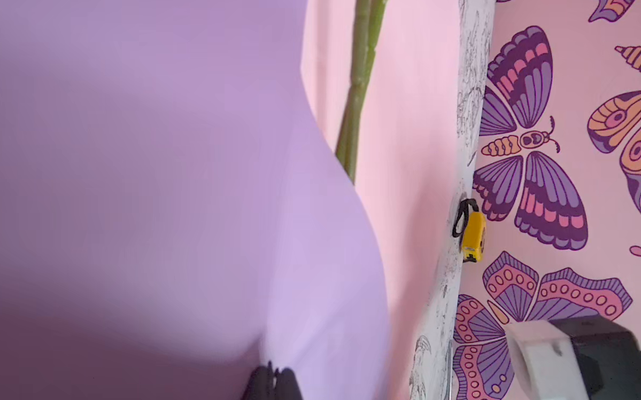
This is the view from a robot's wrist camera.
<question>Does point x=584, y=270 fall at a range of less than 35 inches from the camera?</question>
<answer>Yes</answer>
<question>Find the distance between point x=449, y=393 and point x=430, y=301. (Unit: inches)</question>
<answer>15.4 inches</answer>
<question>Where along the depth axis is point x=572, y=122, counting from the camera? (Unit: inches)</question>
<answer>23.5 inches</answer>
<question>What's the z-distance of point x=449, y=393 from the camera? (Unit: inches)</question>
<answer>26.2 inches</answer>
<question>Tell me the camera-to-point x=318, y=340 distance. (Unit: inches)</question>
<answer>5.2 inches</answer>
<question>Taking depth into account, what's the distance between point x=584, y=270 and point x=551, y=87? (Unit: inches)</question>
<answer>10.4 inches</answer>
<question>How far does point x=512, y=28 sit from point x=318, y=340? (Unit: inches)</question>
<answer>26.0 inches</answer>
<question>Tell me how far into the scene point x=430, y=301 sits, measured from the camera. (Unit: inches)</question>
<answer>14.3 inches</answer>
